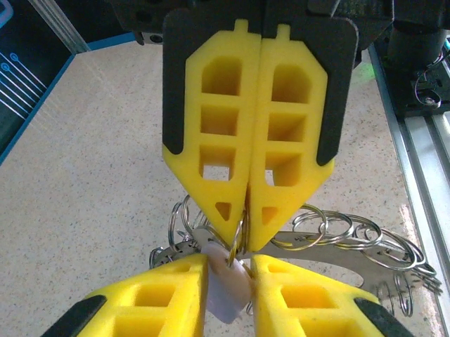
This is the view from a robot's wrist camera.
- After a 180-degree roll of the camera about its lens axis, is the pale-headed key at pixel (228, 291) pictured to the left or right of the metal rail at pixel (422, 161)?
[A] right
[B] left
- [A]
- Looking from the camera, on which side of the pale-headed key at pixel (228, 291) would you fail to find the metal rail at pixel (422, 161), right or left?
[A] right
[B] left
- [B]
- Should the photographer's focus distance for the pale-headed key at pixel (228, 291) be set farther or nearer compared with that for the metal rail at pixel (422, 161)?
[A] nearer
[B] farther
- [A]
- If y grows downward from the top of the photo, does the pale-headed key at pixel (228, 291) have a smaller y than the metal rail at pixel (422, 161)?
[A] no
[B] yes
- [A]
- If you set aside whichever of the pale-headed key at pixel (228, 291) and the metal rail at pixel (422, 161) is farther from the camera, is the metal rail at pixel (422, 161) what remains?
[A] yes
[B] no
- [B]
